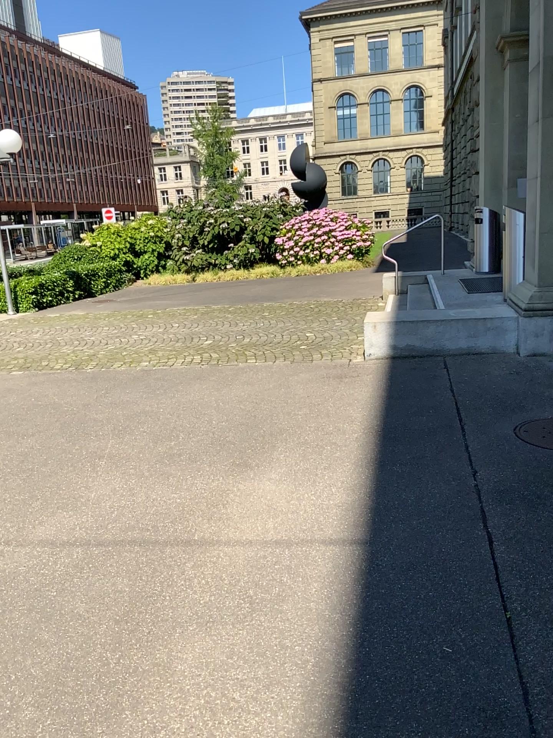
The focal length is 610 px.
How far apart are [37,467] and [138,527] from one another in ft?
4.07

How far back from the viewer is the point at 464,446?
3.92 metres

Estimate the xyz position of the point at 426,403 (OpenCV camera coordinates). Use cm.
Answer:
(118, 33, 478)

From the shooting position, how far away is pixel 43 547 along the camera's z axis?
3.08 meters

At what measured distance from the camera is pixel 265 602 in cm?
252

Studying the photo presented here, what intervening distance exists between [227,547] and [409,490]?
42.3 inches

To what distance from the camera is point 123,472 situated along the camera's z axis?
3924 millimetres

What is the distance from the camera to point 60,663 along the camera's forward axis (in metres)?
2.23

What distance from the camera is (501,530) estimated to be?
2.91m

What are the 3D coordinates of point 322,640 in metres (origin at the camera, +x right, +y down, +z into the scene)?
(0.17, 1.03, 2.26)

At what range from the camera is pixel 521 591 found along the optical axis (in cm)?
245

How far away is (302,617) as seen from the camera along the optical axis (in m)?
2.40

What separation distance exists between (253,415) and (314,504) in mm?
1659

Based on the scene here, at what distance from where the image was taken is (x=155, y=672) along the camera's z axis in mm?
2162

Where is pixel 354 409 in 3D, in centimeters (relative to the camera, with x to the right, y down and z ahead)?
(62, 38, 481)

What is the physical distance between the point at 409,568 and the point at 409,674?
2.08ft

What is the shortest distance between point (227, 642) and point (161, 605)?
0.39m

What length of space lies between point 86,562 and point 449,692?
174cm
